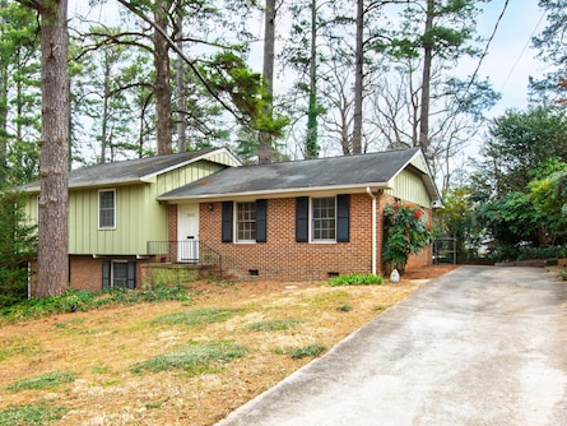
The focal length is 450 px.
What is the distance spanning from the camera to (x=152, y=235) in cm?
1404

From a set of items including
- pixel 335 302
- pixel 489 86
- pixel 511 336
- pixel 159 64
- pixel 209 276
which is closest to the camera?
pixel 511 336

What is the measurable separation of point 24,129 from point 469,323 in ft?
91.3

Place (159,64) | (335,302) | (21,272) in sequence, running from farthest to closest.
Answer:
(159,64)
(21,272)
(335,302)

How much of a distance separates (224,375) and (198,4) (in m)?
11.1

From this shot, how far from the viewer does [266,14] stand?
1960 centimetres

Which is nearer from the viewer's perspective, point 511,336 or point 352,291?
point 511,336

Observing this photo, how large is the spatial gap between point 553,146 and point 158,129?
17.2 metres

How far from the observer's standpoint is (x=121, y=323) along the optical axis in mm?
8001

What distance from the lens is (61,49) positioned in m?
10.4

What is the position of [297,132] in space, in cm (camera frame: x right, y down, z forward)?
(89, -535, 3006)

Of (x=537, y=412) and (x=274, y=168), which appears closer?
(x=537, y=412)

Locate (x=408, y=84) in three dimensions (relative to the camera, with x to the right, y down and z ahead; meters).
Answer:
(7.46, -7.68, 27.68)

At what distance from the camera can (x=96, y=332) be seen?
745 centimetres

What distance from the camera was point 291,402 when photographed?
3776 mm

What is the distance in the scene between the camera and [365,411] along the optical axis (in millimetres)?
3640

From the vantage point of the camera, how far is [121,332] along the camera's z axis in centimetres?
713

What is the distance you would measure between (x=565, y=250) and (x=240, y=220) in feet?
35.6

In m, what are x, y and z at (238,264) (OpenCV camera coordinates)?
(-1.34, 1.55, 13.34)

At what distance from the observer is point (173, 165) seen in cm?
1488

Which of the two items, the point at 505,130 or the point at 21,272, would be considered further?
the point at 505,130

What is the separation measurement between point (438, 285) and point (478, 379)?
249 inches

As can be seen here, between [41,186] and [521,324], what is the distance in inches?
398
